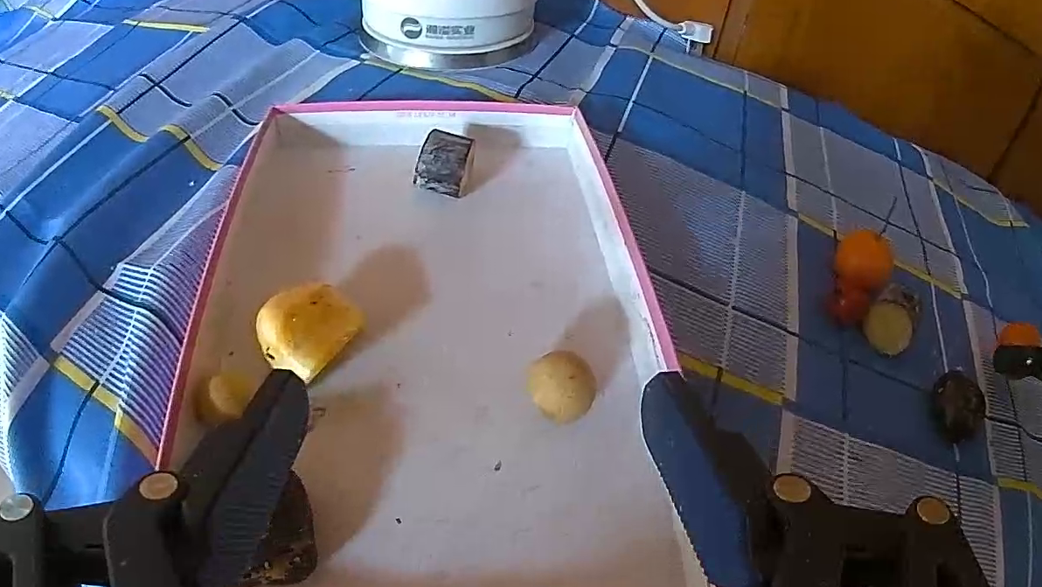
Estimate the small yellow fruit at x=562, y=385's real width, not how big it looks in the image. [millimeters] Approx. 24 mm.
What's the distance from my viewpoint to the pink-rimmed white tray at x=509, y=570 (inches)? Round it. Approx. 6 in.
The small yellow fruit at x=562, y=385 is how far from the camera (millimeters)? Approx. 189 mm.
